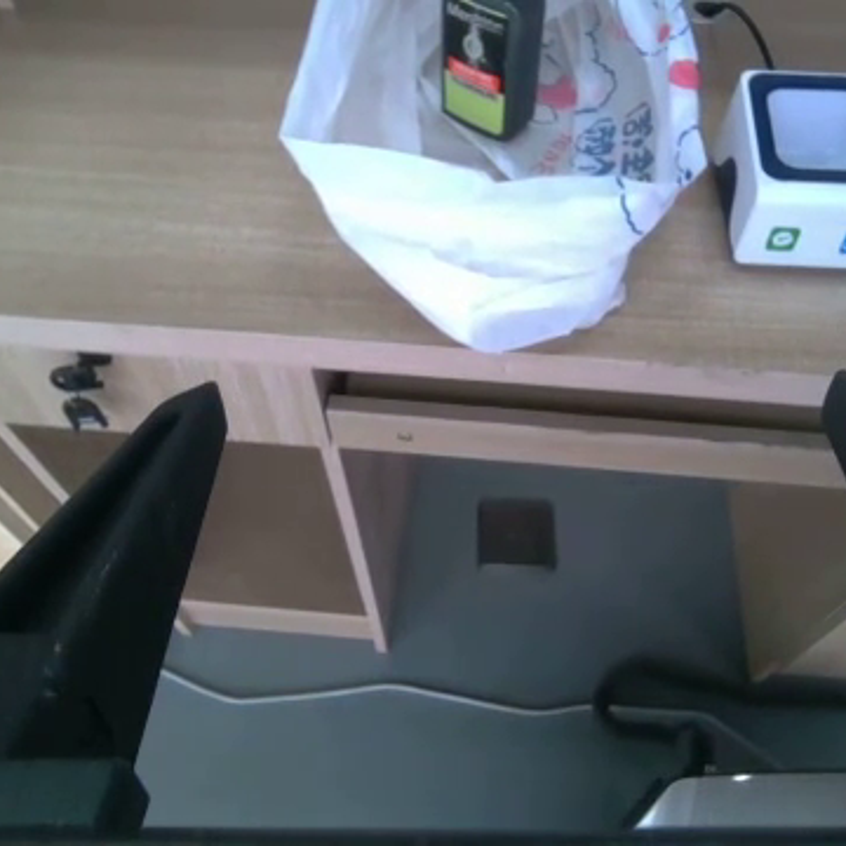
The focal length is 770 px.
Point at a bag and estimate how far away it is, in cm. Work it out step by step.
Position in the image: (499, 226)
Endpoints: (304, 176), (696, 176)
Size in the image = 696 - 304 = 392 px
Real size ≈ 21.9 cm
Depth = focal length * real size / size in the image = 770 * 21.9 / 392 = 43.0 cm
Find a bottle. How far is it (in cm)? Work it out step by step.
Position in the image: (478, 38)
Endpoints: (442, 70), (536, 70)
Size in the image = 536 - 442 = 94 px
Real size ≈ 6.5 cm
Depth = focal length * real size / size in the image = 770 * 6.5 / 94 = 53.2 cm
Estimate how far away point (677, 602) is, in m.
1.12
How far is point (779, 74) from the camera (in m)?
0.49
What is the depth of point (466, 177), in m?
0.41
